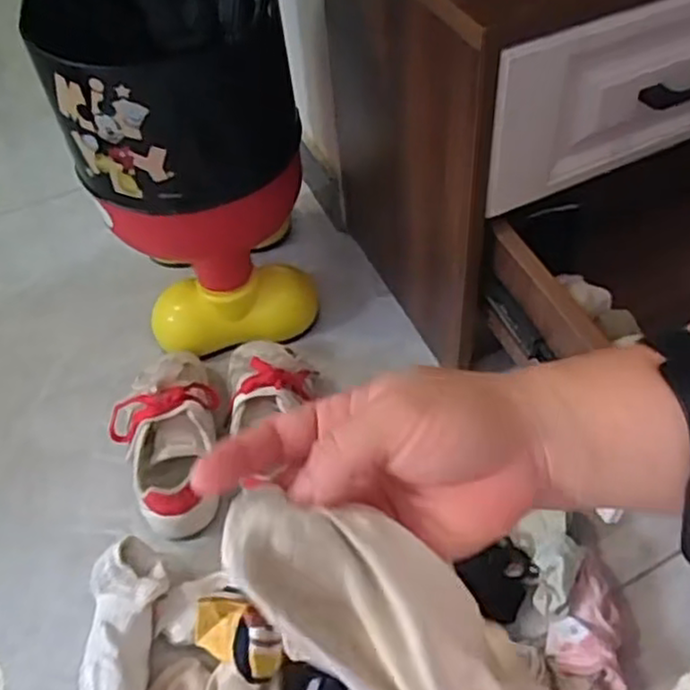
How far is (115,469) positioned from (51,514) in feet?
0.23

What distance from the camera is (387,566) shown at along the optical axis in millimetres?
281

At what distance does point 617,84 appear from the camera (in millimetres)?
567

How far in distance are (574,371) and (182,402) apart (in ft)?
1.68

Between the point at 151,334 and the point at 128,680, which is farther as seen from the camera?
the point at 151,334

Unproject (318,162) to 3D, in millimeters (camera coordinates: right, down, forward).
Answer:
(-37, -262, 999)

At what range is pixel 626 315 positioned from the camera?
654 mm

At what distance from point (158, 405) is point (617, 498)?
1.731 feet

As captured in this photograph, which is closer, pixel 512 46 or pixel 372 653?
pixel 372 653

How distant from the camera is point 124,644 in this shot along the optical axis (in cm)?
64.3

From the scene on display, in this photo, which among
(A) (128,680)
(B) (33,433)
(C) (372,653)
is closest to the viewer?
(C) (372,653)

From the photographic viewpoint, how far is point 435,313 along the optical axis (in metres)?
0.79

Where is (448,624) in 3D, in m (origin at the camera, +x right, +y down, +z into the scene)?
(0.040, 0.103, 0.285)

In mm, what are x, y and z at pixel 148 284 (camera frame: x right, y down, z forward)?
(-250, -83, 938)

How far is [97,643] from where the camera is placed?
0.65 m

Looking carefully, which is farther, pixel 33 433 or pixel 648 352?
pixel 33 433

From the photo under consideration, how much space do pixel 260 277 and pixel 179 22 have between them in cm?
29.9

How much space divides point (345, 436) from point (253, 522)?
4.5 cm

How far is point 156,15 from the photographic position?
0.74 meters

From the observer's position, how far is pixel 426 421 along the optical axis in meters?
0.29

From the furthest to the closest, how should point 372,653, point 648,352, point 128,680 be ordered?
point 128,680 → point 648,352 → point 372,653

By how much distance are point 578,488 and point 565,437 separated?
0.86 inches

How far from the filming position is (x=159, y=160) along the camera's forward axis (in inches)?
25.64
